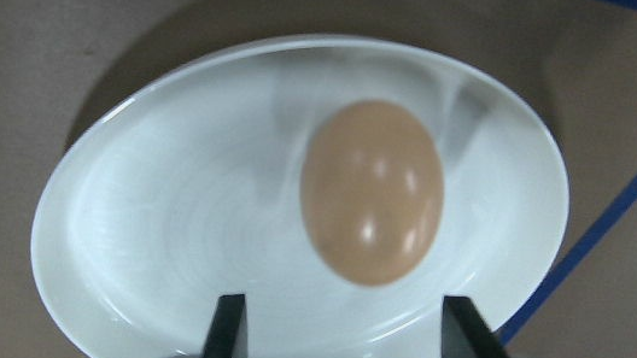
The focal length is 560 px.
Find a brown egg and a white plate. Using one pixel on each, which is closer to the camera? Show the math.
Brown egg: at (372, 193), depth ≈ 18.3 cm
White plate: at (164, 253), depth ≈ 21.0 cm
Comparison: 18.3 < 21.0
Answer: brown egg
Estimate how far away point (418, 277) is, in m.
0.23
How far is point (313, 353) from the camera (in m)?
0.26
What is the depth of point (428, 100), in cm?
17.9
